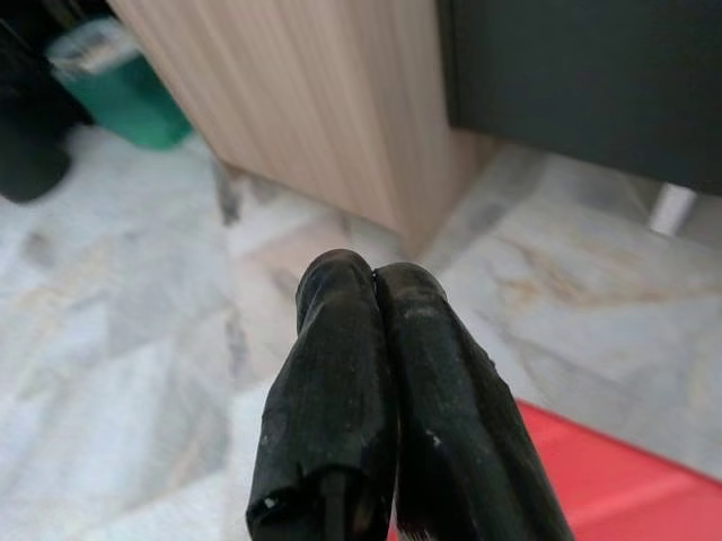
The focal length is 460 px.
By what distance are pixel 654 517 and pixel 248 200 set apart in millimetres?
1028

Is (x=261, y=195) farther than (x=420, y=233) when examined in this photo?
Yes

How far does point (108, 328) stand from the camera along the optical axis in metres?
1.030

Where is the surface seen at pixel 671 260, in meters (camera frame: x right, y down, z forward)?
(0.552, -0.007, 0.807)

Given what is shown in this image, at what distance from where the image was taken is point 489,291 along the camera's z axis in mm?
846

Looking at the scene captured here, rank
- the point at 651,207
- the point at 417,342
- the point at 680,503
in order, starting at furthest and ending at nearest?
the point at 651,207 → the point at 680,503 → the point at 417,342

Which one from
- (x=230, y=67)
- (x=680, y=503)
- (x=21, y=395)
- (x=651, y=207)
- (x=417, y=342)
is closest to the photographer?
(x=417, y=342)

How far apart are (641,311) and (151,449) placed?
0.913 meters

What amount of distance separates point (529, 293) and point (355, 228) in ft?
1.256

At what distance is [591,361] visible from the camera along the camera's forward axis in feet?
2.462

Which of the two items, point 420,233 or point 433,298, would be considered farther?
point 420,233

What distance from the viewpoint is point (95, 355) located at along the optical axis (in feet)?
3.276

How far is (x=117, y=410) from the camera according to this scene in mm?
910

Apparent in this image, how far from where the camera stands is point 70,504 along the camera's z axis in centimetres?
83.4

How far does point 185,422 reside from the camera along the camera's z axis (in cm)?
85.9

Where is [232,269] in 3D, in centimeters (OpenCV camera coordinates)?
(-28.8, 1.1, 102.5)

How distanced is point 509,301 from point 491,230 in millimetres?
159

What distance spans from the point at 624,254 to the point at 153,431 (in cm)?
93.8

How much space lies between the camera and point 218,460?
2.639 feet

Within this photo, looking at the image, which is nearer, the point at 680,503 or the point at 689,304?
the point at 680,503

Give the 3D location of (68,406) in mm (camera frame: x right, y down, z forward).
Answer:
(-610, 295, 946)

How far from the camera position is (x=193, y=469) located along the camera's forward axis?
80.8 cm

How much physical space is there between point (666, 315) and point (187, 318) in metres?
0.917
